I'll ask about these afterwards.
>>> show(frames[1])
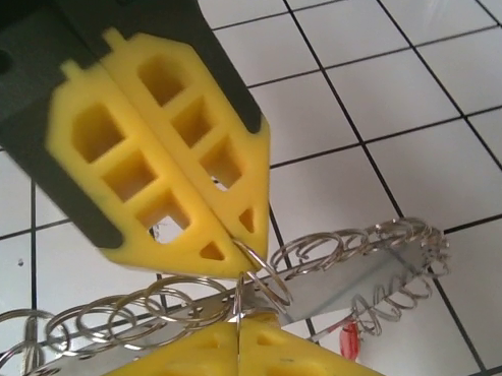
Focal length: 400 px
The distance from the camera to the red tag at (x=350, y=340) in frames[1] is 27.4 cm.
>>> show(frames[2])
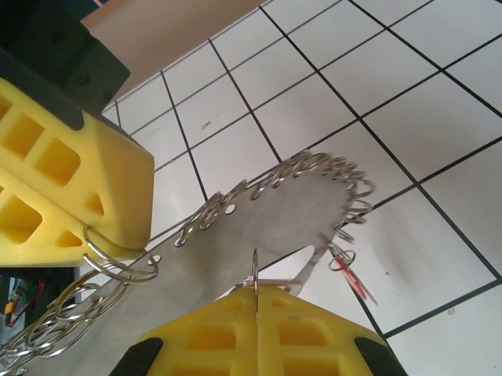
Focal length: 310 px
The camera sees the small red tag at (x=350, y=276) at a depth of 27.0 cm.
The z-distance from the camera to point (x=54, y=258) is 8.3 cm.
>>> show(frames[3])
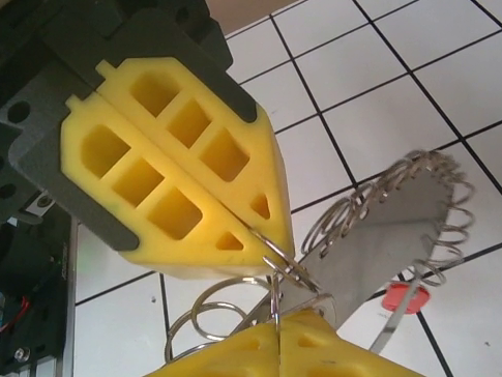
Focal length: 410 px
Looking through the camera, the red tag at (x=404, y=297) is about 27.6 cm away.
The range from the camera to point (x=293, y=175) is 39.6 cm.
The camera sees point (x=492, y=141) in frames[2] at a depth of 28.0 cm.
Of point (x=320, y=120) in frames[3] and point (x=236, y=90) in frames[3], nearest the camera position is point (x=236, y=90) in frames[3].
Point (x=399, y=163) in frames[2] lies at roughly 30.5 cm from the camera.
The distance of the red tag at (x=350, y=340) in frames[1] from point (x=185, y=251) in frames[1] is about 22.0 cm.
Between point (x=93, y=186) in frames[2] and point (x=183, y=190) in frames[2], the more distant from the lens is point (x=183, y=190) in frames[2].
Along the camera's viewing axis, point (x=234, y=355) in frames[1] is 7.2 cm out.
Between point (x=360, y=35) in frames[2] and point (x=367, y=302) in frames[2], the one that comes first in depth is point (x=367, y=302) in frames[2].
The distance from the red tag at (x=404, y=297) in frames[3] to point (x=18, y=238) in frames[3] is 35.8 cm.
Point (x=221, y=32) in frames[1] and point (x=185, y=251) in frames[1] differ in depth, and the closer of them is point (x=185, y=251) in frames[1].
